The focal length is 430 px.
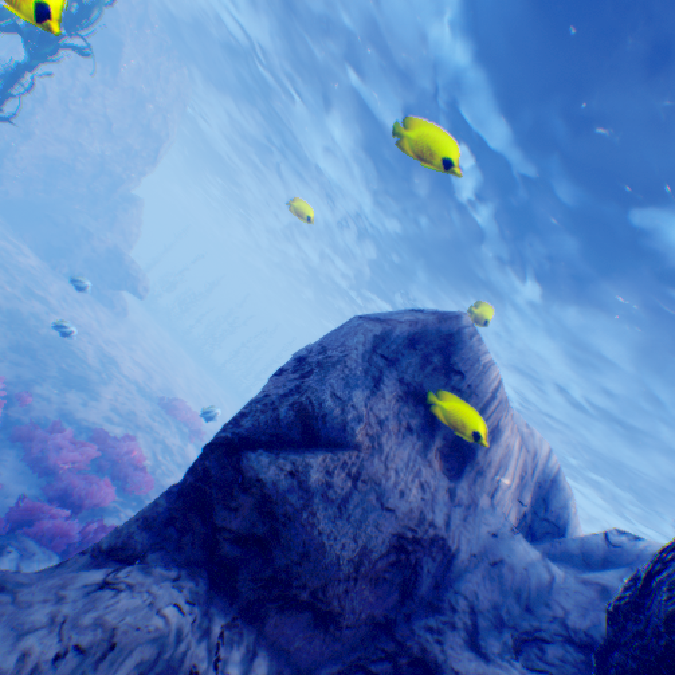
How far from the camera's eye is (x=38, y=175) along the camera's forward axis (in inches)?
917

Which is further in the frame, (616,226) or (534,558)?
(616,226)

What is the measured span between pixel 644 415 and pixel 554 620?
13629mm

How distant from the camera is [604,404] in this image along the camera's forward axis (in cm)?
1621

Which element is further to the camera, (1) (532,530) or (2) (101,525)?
(2) (101,525)

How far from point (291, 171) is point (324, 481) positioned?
917 inches

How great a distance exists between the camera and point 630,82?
807 centimetres

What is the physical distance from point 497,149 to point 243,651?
12280mm

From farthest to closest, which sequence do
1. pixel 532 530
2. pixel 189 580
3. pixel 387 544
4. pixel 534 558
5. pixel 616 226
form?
pixel 616 226 > pixel 532 530 > pixel 534 558 > pixel 387 544 > pixel 189 580

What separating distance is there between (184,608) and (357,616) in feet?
5.05

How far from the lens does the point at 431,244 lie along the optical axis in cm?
1805

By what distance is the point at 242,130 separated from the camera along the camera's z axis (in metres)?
26.1

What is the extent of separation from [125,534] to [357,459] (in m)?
2.42

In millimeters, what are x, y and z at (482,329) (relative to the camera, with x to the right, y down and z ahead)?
(6757, -309, 19887)

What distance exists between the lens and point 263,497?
3.55 metres

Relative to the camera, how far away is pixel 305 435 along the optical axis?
4.01 m

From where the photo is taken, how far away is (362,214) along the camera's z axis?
21168 mm

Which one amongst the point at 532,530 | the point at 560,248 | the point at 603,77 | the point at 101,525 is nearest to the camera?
the point at 532,530

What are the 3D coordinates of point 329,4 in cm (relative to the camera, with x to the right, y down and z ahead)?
(-21, -938, 1293)

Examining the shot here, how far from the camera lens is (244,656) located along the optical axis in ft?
10.9

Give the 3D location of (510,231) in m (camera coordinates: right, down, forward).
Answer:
(5.41, -3.25, 13.53)

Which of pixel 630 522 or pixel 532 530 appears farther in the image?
pixel 630 522

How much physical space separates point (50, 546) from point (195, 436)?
39.6 feet
